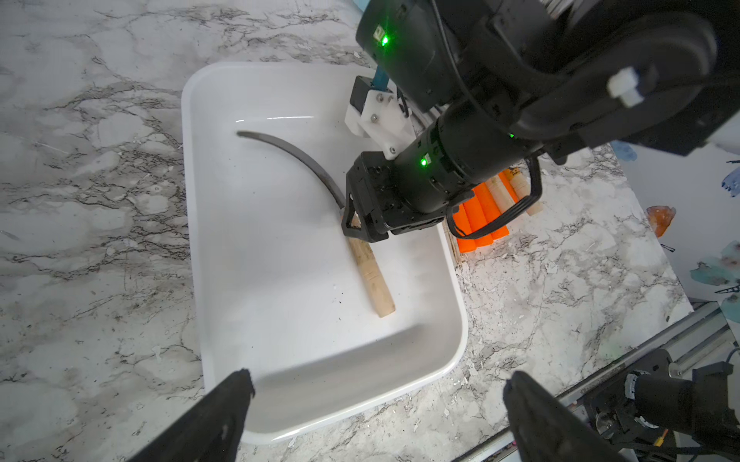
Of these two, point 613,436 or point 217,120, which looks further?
point 613,436

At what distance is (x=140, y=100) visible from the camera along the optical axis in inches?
12.56

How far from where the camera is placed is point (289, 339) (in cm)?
28.9

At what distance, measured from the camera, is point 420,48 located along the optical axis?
12.2cm

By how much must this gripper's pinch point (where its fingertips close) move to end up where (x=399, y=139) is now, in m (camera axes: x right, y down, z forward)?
(0.021, -0.123, 0.115)

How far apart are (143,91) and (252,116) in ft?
0.427

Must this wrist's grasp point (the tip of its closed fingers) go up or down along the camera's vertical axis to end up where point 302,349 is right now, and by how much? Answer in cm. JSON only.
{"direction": "down", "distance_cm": 7.0}

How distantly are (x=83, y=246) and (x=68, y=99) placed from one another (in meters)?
0.169

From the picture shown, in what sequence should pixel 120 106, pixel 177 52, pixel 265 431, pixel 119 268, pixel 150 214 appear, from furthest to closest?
pixel 177 52, pixel 120 106, pixel 150 214, pixel 119 268, pixel 265 431

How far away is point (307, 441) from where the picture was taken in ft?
0.893

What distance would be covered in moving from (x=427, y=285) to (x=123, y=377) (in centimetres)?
32.5

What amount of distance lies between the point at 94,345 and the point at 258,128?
10.88 inches

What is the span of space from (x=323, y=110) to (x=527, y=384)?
377 millimetres

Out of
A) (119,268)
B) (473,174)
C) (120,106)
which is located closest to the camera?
(473,174)

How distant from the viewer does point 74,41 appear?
0.317 m

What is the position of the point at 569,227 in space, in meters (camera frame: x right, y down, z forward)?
(0.346, -0.012, 0.457)

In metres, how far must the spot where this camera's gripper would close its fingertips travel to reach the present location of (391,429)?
0.258

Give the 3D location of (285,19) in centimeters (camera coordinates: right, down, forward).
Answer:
(-13.9, -32.2, 41.4)

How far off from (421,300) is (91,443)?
34.5 cm

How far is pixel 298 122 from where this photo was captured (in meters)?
0.365

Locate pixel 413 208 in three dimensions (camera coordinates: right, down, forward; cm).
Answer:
(3.3, -2.0, 20.9)

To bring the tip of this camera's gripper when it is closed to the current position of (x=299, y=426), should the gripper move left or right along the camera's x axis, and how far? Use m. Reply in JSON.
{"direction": "left", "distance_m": 0.062}

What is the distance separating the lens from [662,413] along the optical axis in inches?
13.42

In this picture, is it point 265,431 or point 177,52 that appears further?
point 177,52

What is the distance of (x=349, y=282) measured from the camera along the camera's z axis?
12.83 inches

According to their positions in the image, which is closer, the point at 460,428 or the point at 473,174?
the point at 473,174

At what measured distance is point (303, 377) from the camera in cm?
28.3
